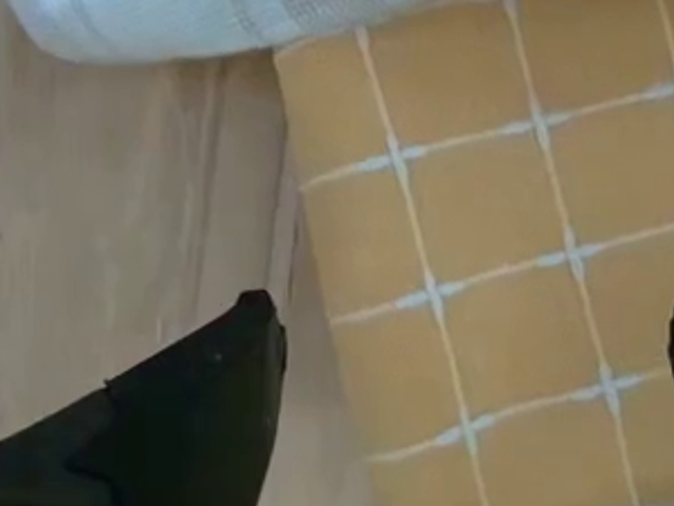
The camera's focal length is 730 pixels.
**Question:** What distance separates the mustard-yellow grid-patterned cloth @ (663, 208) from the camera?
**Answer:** That's 162 mm.

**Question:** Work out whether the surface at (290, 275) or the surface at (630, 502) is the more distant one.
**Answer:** Looks like the surface at (290, 275).

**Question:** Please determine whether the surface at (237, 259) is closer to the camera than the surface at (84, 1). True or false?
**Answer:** false

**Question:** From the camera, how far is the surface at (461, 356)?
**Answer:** I'd say 168 mm.

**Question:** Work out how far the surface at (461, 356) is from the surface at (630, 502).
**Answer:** I get 52 mm.

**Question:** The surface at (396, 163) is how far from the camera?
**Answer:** It's about 166 mm away.

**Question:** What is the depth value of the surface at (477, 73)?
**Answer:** Roughly 164 mm.

